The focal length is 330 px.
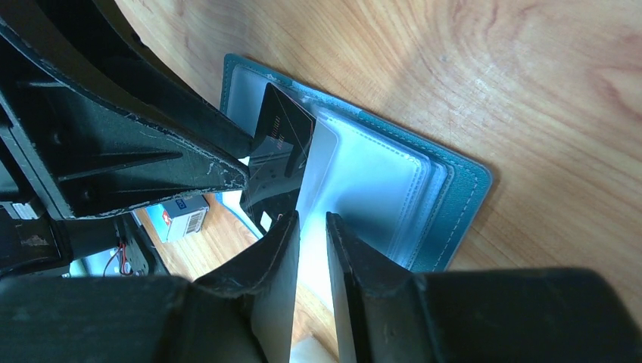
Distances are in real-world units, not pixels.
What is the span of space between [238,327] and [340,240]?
0.196ft

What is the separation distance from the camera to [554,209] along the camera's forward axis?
0.327 ft

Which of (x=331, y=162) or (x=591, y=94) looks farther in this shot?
(x=331, y=162)

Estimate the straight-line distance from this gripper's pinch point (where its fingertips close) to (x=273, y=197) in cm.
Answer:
3.1

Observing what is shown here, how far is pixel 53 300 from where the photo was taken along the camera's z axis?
0.107 ft

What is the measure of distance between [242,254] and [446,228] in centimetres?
7.3

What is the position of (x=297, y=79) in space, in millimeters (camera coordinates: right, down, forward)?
(-10, -50, 164)

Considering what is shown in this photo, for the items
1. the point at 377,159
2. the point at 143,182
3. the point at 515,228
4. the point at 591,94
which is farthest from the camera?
the point at 143,182

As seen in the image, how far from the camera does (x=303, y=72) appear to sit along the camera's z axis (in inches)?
6.29

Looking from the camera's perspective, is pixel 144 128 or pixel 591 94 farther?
pixel 144 128

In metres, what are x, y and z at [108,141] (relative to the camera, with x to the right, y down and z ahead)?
(-0.093, -0.017, 0.143)

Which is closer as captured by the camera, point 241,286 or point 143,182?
point 241,286

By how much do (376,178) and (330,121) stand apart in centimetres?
3.2

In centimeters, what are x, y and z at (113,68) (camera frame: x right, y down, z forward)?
(-9.5, -5.2, 15.0)

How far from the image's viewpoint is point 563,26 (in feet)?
0.292

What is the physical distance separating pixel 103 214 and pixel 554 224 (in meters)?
0.180

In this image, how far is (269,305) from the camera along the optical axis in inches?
2.74

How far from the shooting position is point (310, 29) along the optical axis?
0.151m

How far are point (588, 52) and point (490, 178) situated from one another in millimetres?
42

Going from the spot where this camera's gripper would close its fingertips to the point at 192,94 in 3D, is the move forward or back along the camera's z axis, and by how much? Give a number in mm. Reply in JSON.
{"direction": "forward", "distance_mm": 20}

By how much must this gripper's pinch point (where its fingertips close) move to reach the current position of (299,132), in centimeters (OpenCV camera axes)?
(-0.3, -4.0, 0.4)

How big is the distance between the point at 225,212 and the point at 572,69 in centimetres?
21.7

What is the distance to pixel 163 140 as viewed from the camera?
5.75 inches

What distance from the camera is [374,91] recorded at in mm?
135

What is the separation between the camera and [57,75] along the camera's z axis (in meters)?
0.113

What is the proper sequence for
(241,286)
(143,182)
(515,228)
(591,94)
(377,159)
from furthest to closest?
(143,182) → (377,159) → (515,228) → (591,94) → (241,286)

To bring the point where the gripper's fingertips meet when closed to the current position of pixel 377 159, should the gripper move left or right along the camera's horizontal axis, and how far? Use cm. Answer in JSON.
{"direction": "right", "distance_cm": 3.0}
